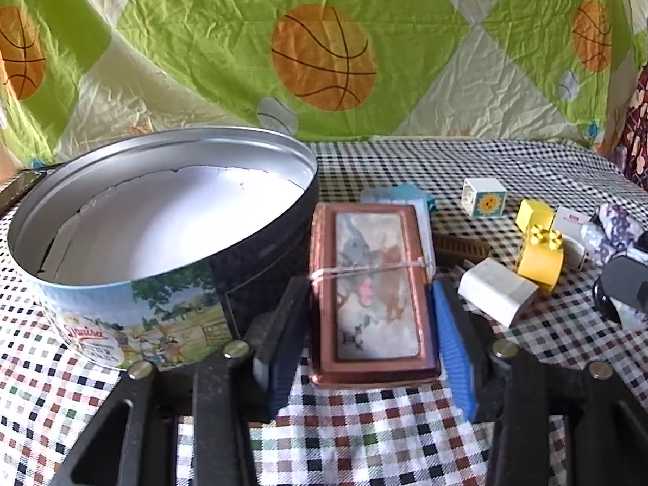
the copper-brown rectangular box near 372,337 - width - 3.9cm.
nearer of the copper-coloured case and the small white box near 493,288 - The copper-coloured case.
